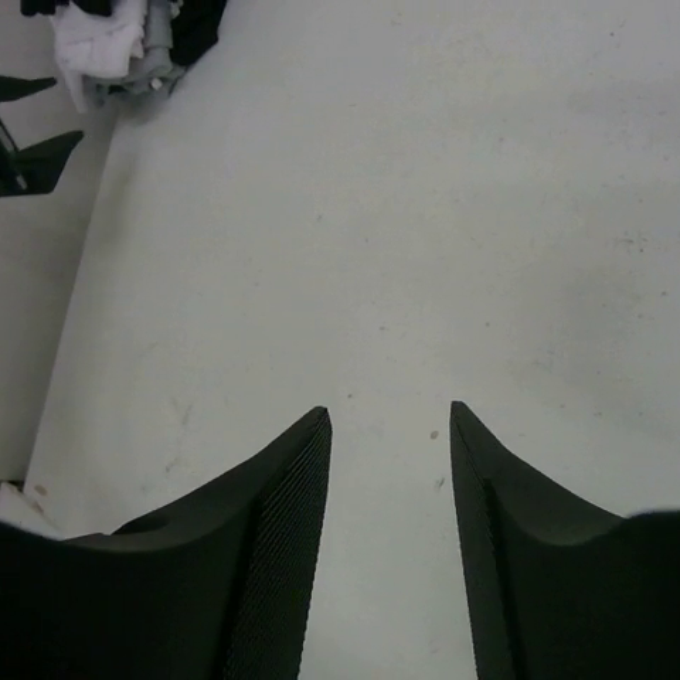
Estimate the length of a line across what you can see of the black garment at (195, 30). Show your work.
Real size: about 4.5 cm
Endpoints: (172, 25), (218, 36)
Size in the image = sqrt((218 - 172)^2 + (36 - 25)^2) = 47 px
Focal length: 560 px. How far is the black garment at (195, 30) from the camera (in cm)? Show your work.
Distance = focal length * real size / size in the image = 560 * 4.5 / 47 = 53.6 cm
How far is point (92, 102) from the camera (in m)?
0.611
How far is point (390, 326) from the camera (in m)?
0.354
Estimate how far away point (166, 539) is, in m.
0.067
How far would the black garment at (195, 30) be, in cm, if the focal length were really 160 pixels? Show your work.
Distance = focal length * real size / size in the image = 160 * 4.5 / 47 = 15.3 cm
